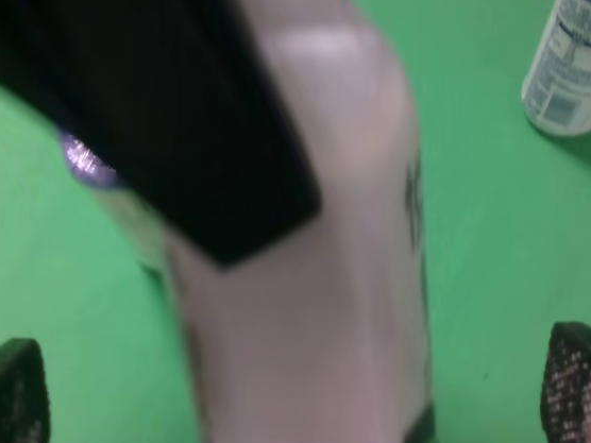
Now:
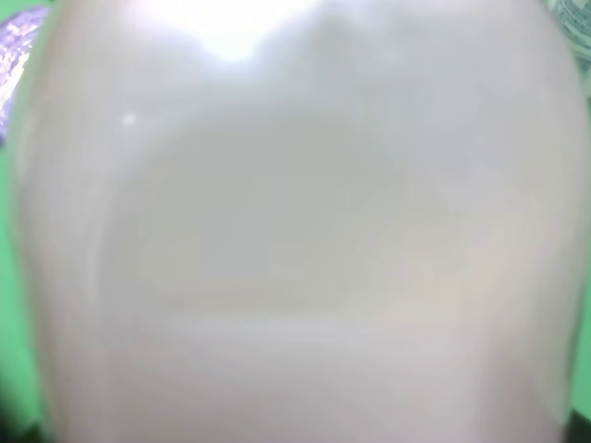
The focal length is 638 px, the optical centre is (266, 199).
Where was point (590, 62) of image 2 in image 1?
[574, 104]
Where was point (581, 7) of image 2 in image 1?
[562, 57]
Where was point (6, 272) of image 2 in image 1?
[72, 298]
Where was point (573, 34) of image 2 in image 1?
[557, 80]
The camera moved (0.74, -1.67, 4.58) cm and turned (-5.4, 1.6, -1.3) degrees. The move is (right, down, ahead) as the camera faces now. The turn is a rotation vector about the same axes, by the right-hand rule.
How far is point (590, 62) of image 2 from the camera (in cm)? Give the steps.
In image 1: (574, 104)
Lens distortion: small
With the camera's turn undone = (574, 104) rotated by (5.4, -1.6, 1.3) degrees = (560, 50)
Parallax in x = 560 - 590 = -30 px
Pixels from centre = 560 - 266 = 294 px
Depth = (focal length * move right - pixels from centre * move ahead) / parallax = (638 * 0.74 - 294 * 4.58) / (-30) = (472.12 - 1346.52) / (-30) = -874.4 / (-30) = 29.1 cm
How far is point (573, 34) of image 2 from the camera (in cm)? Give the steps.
In image 1: (557, 80)
Lens distortion: small
With the camera's turn undone = (557, 80) rotated by (5.4, -1.6, 1.3) degrees = (545, 25)
Parallax in x = 545 - 573 = -28 px
Pixels from centre = 545 - 266 = 279 px
Depth = (focal length * move right - pixels from centre * move ahead) / parallax = (638 * 0.74 - 279 * 4.58) / (-28) = (472.12 - 1277.82) / (-28) = -805.7 / (-28) = 28.8 cm
